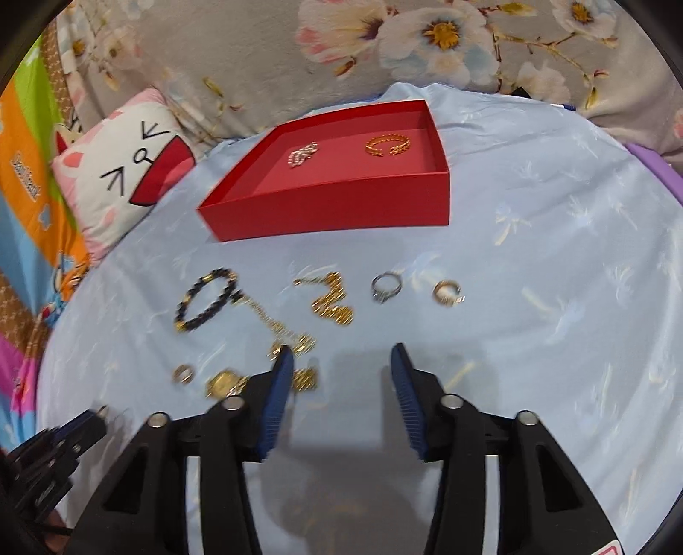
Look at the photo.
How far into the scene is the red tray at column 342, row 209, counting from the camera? about 0.210 m
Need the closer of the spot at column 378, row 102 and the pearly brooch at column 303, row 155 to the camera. the pearly brooch at column 303, row 155
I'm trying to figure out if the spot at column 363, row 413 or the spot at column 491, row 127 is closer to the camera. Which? the spot at column 363, row 413
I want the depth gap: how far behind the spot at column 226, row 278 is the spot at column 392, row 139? about 0.095 m
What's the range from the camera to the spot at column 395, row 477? about 0.102 m
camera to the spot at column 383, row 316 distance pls about 0.164 m
